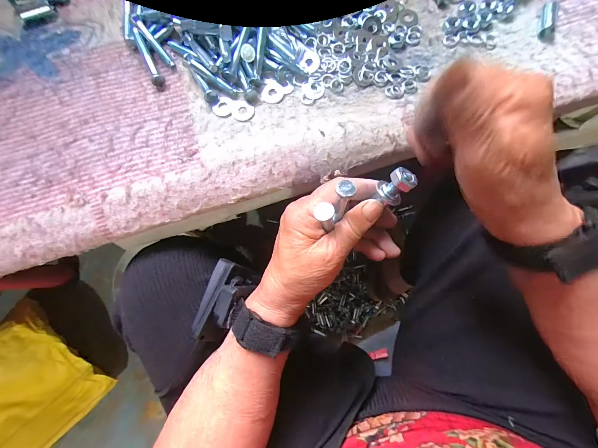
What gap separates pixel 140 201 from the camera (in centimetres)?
22.4

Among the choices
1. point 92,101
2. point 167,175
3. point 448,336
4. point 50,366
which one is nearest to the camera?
point 167,175

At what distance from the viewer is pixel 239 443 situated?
19.5 centimetres

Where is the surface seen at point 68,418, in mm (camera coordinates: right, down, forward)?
(-545, 460, 595)

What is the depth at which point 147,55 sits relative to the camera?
0.818ft

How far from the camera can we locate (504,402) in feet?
0.849

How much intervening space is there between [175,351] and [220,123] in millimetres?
221

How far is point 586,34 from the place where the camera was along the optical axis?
0.264 m

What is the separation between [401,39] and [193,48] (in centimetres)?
21.5

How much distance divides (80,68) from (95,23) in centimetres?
5.3

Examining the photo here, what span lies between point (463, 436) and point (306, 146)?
280 mm

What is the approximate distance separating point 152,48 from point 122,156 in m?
0.116

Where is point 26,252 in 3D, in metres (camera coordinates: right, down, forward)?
(-0.238, 0.025, 0.219)

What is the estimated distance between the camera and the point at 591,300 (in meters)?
0.158

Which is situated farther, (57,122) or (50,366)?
(50,366)

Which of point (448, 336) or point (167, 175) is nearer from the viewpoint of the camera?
point (167, 175)

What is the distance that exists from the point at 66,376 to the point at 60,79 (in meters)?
0.670

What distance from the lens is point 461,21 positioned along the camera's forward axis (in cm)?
26.7

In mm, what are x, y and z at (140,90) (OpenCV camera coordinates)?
(-160, -135, 254)

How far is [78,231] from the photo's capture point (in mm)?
219

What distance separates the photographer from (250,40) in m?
0.247

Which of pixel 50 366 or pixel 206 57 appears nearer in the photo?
pixel 206 57

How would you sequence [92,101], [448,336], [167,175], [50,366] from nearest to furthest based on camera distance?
[167,175]
[92,101]
[448,336]
[50,366]
